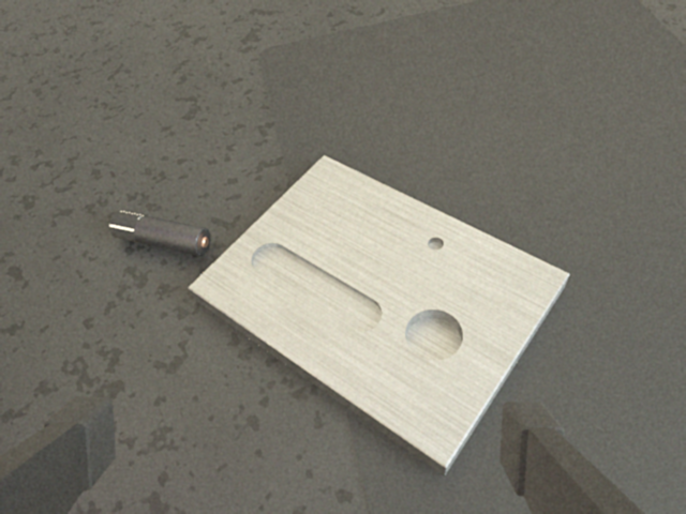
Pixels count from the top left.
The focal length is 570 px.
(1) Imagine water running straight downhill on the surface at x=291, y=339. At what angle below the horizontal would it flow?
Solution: Approximately 0 degrees
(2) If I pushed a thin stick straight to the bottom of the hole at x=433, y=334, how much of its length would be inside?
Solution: Approximately 0.7 cm
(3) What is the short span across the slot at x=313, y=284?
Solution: Approximately 1.8 cm
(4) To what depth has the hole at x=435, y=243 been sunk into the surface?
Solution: Approximately 0.4 cm
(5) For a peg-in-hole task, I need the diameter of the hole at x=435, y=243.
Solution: Approximately 0.8 cm
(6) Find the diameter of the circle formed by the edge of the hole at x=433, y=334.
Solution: Approximately 2.4 cm
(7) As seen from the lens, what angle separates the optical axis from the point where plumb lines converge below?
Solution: Approximately 36 degrees
